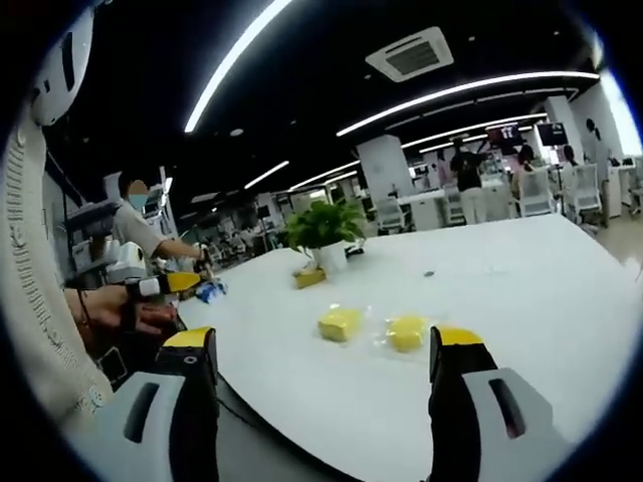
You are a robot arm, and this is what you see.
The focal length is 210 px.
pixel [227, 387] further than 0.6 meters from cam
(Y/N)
N
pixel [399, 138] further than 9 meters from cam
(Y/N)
N
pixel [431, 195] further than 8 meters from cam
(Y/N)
N
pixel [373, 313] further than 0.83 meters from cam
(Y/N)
N
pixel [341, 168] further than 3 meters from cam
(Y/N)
Y
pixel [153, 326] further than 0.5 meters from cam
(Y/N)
N
